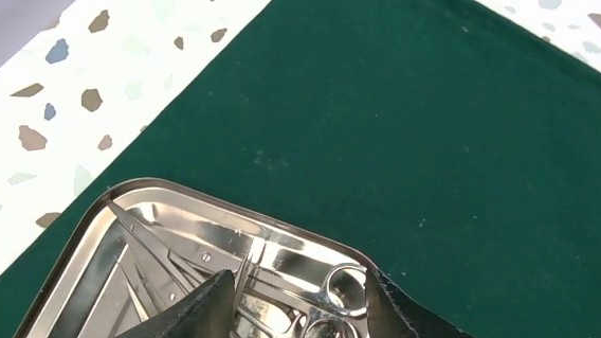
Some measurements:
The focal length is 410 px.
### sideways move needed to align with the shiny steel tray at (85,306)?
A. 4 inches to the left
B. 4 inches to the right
A

